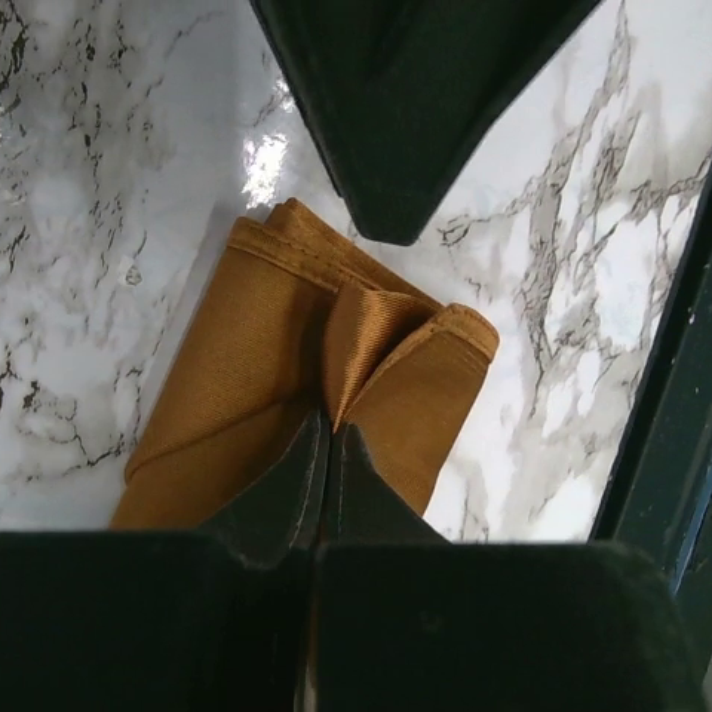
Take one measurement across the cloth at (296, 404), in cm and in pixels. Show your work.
Actual size ≈ 8.6 cm
Edge pixels: (179, 352), (439, 468)
Size in the image = √((439 - 179)² + (468 - 352)²) = 285 px
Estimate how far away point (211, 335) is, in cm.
14.9
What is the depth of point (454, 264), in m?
0.195
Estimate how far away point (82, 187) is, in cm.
13.6
